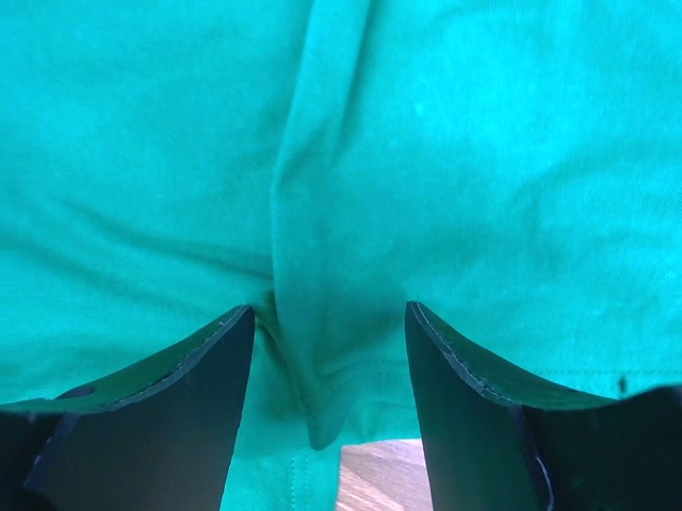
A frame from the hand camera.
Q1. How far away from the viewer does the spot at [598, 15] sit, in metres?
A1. The depth is 0.152 metres.

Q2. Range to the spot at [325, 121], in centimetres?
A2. 15.9 centimetres, roughly.

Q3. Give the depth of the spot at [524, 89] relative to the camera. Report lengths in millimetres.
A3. The spot at [524, 89] sits about 158 millimetres away.

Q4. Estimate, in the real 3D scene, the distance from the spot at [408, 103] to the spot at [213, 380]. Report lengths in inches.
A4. Straight line: 4.7 inches.

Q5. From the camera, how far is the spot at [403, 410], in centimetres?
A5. Depth: 18.7 centimetres.

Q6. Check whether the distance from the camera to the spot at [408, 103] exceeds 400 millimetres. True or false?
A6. False.

